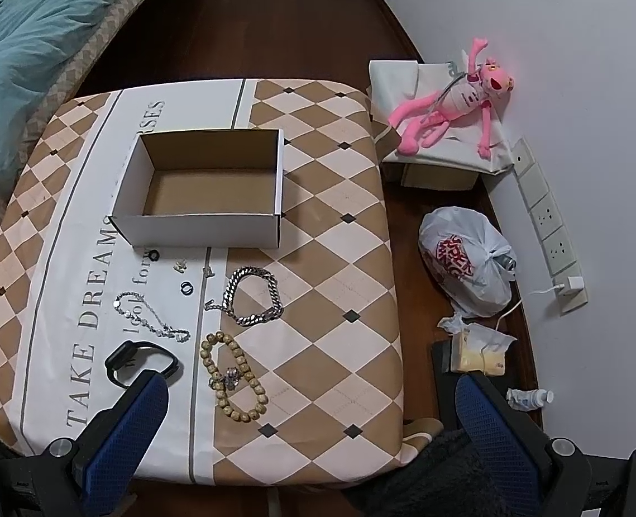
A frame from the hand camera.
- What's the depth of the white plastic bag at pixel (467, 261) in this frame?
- It's about 0.709 m away.
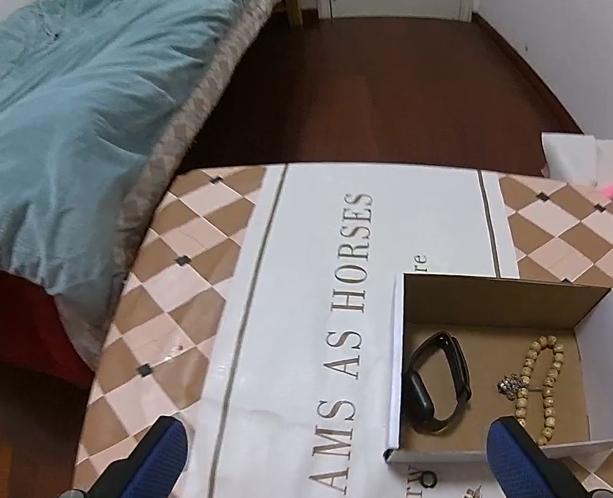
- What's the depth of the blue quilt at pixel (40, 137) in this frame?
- It's about 0.345 m away.
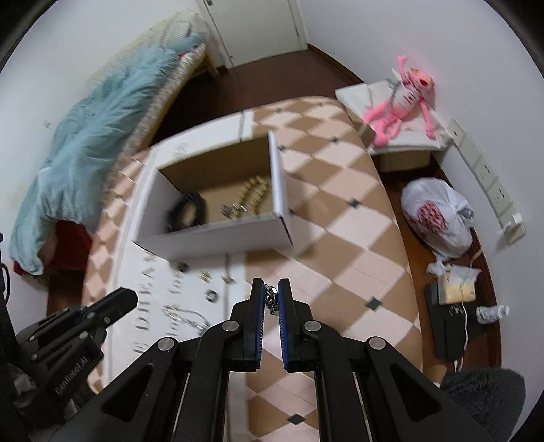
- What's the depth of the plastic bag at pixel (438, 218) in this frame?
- It's about 0.441 m away.
